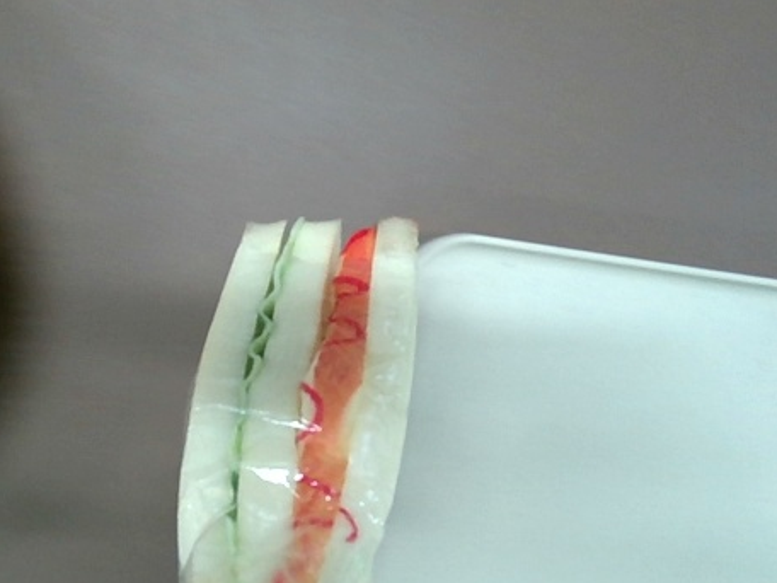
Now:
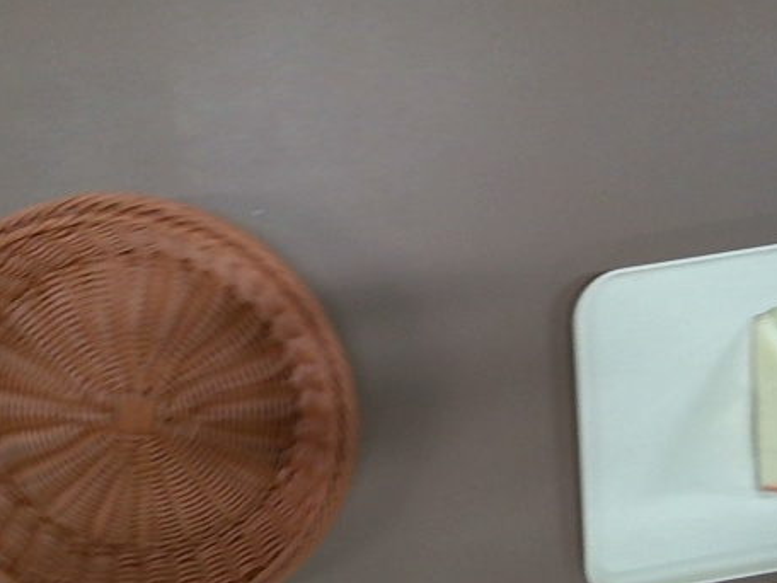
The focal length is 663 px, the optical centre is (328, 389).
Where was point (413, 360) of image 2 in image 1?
[139, 289]
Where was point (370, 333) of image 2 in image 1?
[80, 226]
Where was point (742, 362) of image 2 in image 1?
[630, 440]
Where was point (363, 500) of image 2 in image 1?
[27, 480]
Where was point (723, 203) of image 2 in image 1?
[663, 190]
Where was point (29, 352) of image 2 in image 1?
out of view
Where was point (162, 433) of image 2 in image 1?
out of view
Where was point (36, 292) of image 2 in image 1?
out of view
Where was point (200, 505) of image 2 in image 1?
out of view
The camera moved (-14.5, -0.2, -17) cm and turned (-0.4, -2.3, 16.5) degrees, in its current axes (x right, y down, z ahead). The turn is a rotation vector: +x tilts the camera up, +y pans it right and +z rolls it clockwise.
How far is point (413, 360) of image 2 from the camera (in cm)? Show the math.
In image 1: (139, 289)
Lens distortion: small
With the camera's turn undone = (139, 289) rotated by (0.4, 2.3, -16.5) degrees = (146, 339)
Parallax in x = 146 - 413 = -267 px
Pixels from centre = 146 - 328 = -182 px
Depth = (focal length * move right - pixels from centre * move ahead) / parallax = (663 * (-14.5) - (-182) * (-17)) / (-267) = (-9613.5 - 3094) / (-267) = -12707.5 / (-267) = 47.6 cm
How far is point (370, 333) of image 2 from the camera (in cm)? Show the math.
In image 1: (80, 226)
Lens distortion: small
With the camera's turn undone = (80, 226) rotated by (0.4, 2.3, -16.5) degrees = (73, 296)
Parallax in x = 73 - 370 = -297 px
Pixels from centre = 73 - 328 = -255 px
Depth = (focal length * move right - pixels from centre * move ahead) / parallax = (663 * (-14.5) - (-255) * (-17)) / (-297) = (-9613.5 - 4335) / (-297) = -13948.5 / (-297) = 47.0 cm
